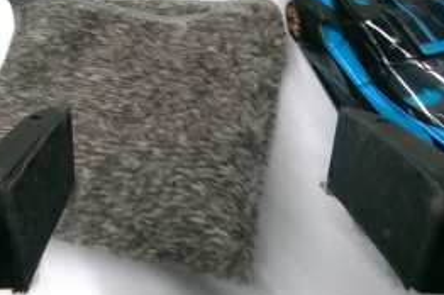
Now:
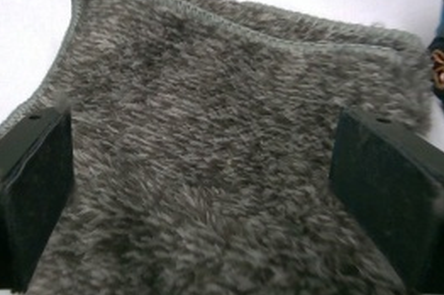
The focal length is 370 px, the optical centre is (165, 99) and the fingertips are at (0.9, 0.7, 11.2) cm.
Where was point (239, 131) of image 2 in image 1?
[143, 82]
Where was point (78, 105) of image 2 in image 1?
[23, 86]
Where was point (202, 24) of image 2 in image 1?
[111, 14]
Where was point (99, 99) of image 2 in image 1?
[38, 78]
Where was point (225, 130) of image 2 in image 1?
[132, 84]
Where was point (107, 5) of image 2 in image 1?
[38, 10]
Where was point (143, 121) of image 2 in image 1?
[72, 88]
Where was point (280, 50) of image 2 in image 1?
[170, 23]
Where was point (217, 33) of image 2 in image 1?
[123, 18]
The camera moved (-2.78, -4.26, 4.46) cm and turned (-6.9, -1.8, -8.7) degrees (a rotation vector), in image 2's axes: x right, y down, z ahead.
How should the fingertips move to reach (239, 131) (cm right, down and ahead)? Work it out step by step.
In image 1: (143, 82)
Lens distortion: small
Without the rotation = (143, 82) rotated by (6.9, 1.8, 8.7) degrees = (161, 35)
Shift in y = 35 - 131 = -96 px
Pixels from centre = 35 - 99 = -64 px
Depth = (focal length · move down - pixels from centre · move ahead) / shift = (370 · (-4.26) - (-64) · 4.46) / (-96) = (-1576.2 - (-285.44)) / (-96) = -1290.76 / (-96) = 13.4 cm
Right of the camera = (x - centre x) · depth / focal length = (239 - 165) · 13.4 / 370 = 2.7 cm
Down from the camera = (y - centre y) · depth / focal length = (131 - 99) · 13.4 / 370 = 1.2 cm
From the fingertips = (right, down, depth) - fingertips = (2.7, 1.2, 13.4) - (0.9, 0.7, 11.2) = (1.8, 0.5, 2.2) cm
Between the fingers? no
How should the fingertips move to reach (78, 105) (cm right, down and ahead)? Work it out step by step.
In image 1: (23, 86)
Lens distortion: small
Without the rotation = (23, 86) rotated by (6.9, 1.8, 8.7) degrees = (41, 21)
Shift in y = 21 - 105 = -84 px
Pixels from centre = 21 - 99 = -78 px
Depth = (focal length · move down - pixels from centre · move ahead) / shift = (370 · (-4.26) - (-78) · 4.46) / (-84) = (-1576.2 - (-347.88)) / (-84) = -1228.32 / (-84) = 14.6 cm
Right of the camera = (x - centre x) · depth / focal length = (78 - 165) · 14.6 / 370 = -3.4 cm
Down from the camera = (y - centre y) · depth / focal length = (105 - 99) · 14.6 / 370 = 0.2 cm
From the fingertips = (right, down, depth) - fingertips = (-3.4, 0.2, 14.6) - (0.9, 0.7, 11.2) = (-4.3, -0.5, 3.4) cm
Between the fingers? no
